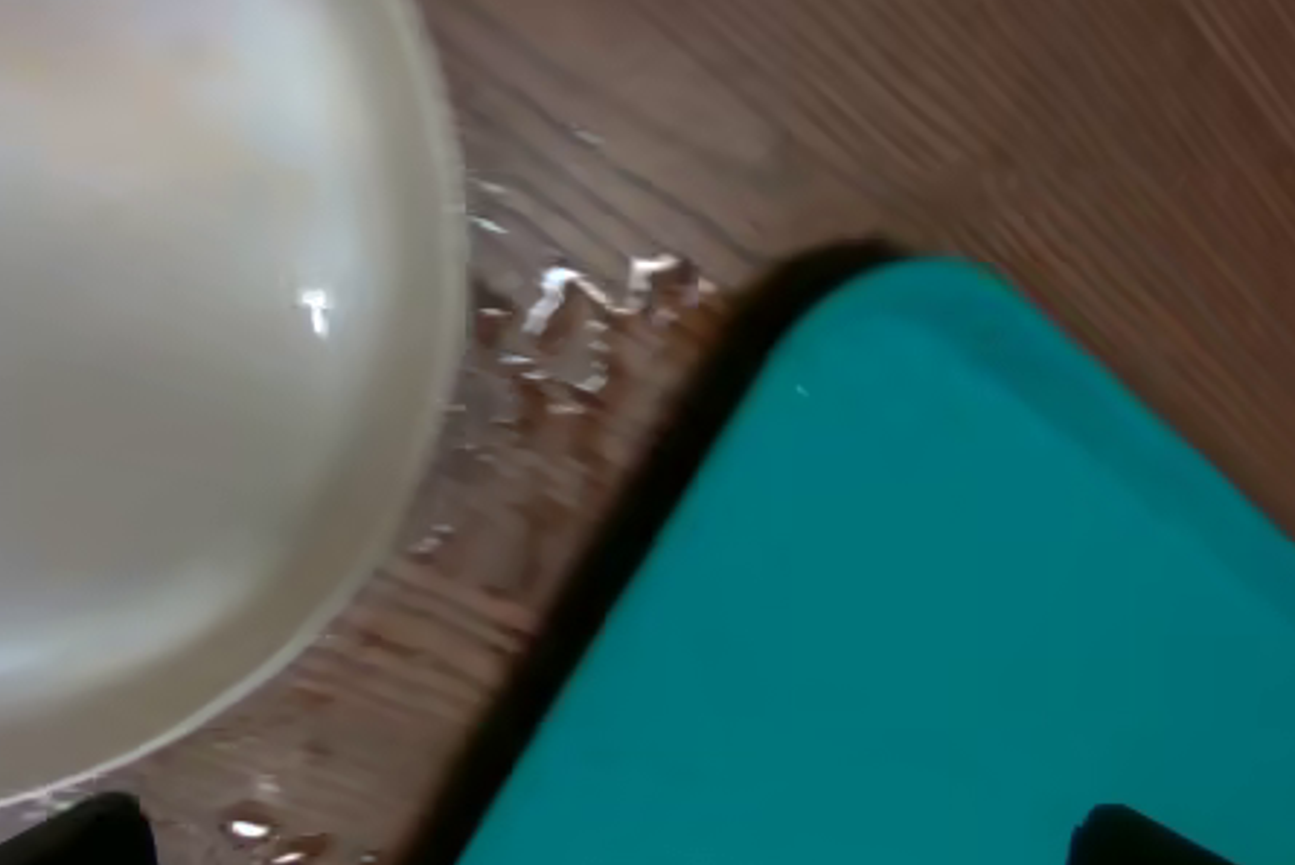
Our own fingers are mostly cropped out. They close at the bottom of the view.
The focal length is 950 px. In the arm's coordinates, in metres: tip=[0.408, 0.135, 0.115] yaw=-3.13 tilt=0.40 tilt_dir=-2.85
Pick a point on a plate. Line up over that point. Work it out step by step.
Plate: pixel (71, 205)
Where the gripper would land: (407, 514)
Offset right in the picture ≈ -0.052 m
Offset up in the picture ≈ 0.058 m
Picture right, in the arm's axes = (cos(yaw), sin(yaw)) = (cos(-3.13), sin(-3.13)) = (-1.000, -0.012)
Picture up, in the arm's axes = (-sin(yaw), cos(yaw)) = (0.012, -1.000)
Move = offset right × picture right + offset up × picture up = -0.052 × (-1.000, -0.012) + 0.058 × (0.012, -1.000) = (0.053, -0.057) m
Goal = tip + move = (0.408, 0.135) + (0.053, -0.057) = (0.461, 0.078) m
Distance to move = √(0.053² + (-0.057)²) = 0.078 m
Lined up already (within 0.02 m)? 0.078 ≥ 0.02, so no
